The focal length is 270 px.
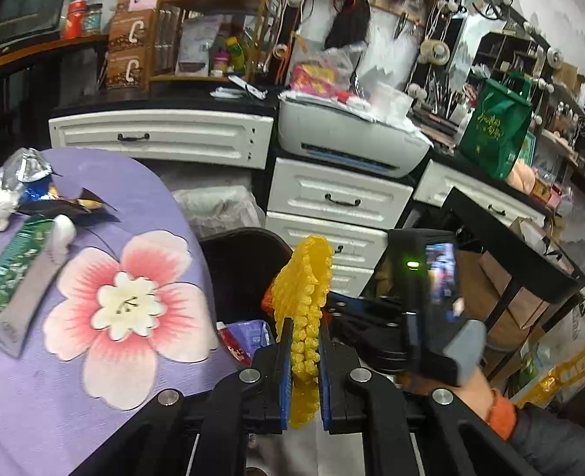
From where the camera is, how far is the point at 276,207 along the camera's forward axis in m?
0.795

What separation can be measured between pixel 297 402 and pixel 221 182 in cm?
75.7

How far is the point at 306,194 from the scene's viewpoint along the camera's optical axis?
770mm

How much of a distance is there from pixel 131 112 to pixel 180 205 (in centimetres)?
31.9

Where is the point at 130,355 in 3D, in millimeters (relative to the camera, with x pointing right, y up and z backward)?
(-112, -77, -142)

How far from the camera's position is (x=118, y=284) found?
0.601 feet

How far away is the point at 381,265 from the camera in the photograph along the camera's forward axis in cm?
104.1

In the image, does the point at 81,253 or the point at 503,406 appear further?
the point at 81,253

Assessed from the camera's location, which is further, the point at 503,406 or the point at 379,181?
the point at 379,181

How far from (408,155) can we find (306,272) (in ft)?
2.165

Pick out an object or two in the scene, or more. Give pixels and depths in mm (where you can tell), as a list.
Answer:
- yellow foam fruit net (305,287)
- foil bag (24,168)
- printer (348,136): 619 mm
- dark wrapper (76,205)
- purple flowered tablecloth (24,420)
- green carton (7,265)

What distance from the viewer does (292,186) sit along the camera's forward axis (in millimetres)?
752

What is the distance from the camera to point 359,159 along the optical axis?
26.86 inches

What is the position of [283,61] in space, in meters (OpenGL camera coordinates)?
(-0.039, 0.632, -0.797)

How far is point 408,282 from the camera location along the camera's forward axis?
166 millimetres

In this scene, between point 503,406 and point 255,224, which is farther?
point 255,224

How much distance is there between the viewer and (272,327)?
2.085 feet

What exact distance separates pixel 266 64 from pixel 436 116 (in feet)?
2.087
